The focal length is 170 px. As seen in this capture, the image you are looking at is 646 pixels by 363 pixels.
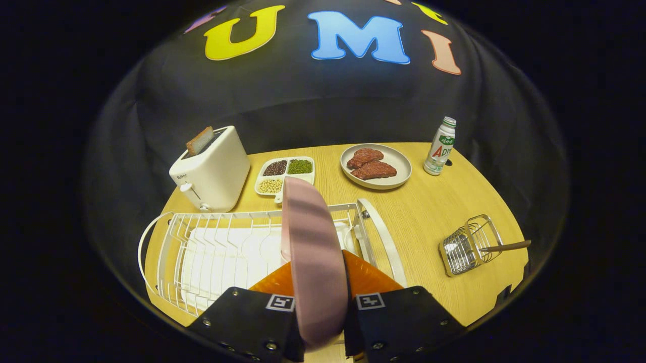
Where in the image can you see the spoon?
[504, 247]

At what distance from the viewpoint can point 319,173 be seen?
0.45 metres

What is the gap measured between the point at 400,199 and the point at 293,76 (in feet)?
1.75

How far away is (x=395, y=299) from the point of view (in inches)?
2.36

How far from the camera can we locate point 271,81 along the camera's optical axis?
41.2 cm

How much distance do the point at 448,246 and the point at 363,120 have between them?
0.54 metres

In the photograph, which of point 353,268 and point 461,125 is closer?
point 353,268

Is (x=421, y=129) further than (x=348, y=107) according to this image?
Yes

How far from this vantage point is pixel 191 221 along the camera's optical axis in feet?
0.98

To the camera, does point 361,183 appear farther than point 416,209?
Yes

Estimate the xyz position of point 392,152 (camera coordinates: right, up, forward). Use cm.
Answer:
(19.9, 12.8, 47.3)

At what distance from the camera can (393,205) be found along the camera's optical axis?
0.34 meters

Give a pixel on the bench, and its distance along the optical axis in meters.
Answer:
(434, 212), 0.313 meters

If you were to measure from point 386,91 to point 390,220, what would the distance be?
20.17 inches

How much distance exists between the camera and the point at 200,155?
0.25 meters

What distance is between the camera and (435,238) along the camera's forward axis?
26.1cm

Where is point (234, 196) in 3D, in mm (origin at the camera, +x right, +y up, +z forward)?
(-215, -22, 338)

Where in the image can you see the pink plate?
[313,252]

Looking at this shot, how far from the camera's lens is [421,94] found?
0.47 m

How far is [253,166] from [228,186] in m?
0.19

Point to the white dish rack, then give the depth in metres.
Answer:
[212,252], 0.252 metres
